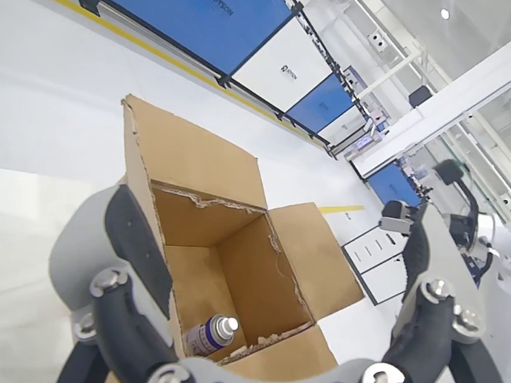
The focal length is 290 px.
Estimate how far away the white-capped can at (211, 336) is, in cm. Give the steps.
Real span ~ 4.0 cm
Endpoints: (204, 323), (218, 349)
Apparent span = sqrt((218 - 204)**2 + (349 - 323)**2) = 30 px
Depth = focal length * real span / apparent span = 290 * 4.0 / 30 = 38.7 cm
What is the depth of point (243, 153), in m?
0.60
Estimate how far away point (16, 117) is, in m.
1.10
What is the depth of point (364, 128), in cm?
640.6
